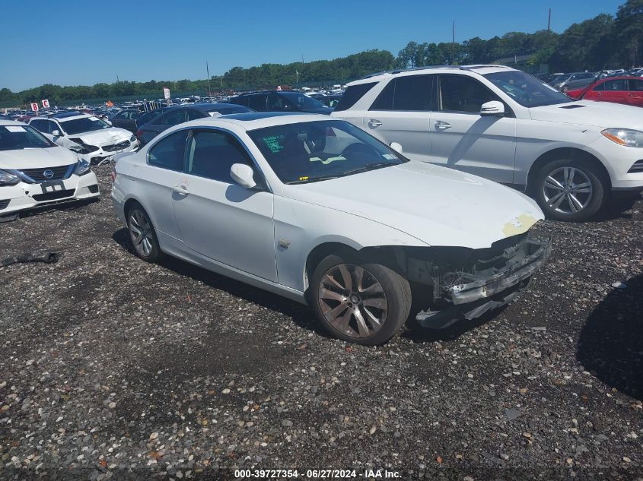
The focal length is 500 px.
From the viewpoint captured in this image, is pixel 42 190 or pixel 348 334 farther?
pixel 42 190

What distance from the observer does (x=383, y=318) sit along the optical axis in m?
3.56

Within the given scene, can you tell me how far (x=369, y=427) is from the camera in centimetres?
294

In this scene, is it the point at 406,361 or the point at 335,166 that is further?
the point at 335,166

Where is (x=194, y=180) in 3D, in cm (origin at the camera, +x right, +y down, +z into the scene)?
(-120, -57, 475)

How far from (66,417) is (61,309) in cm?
186

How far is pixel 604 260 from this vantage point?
16.9 feet

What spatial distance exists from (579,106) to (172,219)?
5.30 metres

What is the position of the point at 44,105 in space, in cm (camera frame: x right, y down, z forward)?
(-2867, -1402, 5197)

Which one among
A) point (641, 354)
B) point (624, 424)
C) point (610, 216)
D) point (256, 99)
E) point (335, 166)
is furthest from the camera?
point (256, 99)

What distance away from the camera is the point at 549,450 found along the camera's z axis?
2.69m

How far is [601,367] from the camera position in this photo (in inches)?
133

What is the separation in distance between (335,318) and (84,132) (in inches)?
498

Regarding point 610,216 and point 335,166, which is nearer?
point 335,166

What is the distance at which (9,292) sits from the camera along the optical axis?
17.4ft

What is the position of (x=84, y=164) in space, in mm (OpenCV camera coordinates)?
(-4226, -1355, 8938)

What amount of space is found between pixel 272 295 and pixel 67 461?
7.63ft

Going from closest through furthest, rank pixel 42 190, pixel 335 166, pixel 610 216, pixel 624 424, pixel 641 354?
1. pixel 624 424
2. pixel 641 354
3. pixel 335 166
4. pixel 610 216
5. pixel 42 190

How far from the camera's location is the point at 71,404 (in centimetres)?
334

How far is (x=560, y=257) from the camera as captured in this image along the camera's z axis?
527 centimetres

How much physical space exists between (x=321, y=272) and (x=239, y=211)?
3.28 ft

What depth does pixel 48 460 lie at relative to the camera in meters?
2.85

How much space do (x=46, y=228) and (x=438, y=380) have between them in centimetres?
670
